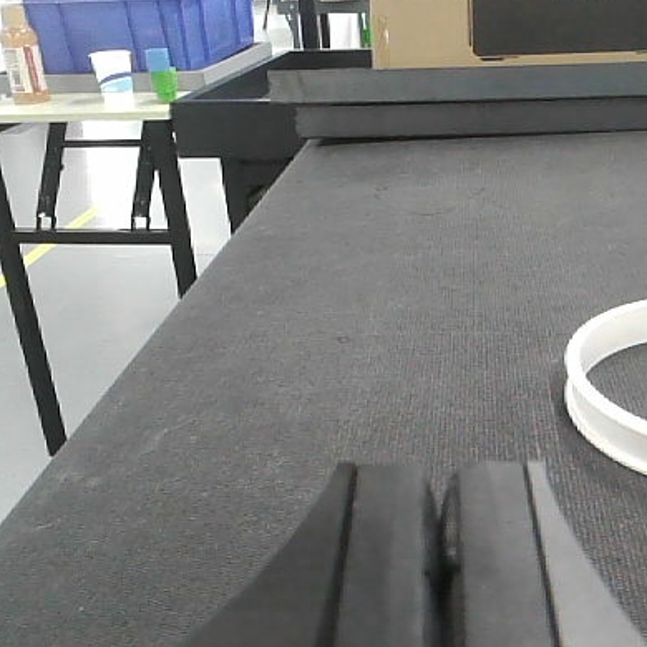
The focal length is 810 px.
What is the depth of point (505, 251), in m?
0.631
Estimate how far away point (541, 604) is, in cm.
8.1
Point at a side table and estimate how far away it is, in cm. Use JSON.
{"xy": [12, 113], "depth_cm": 157.0}
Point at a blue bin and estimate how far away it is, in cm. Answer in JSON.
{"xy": [136, 14], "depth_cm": 163.4}
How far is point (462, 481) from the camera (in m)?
0.103
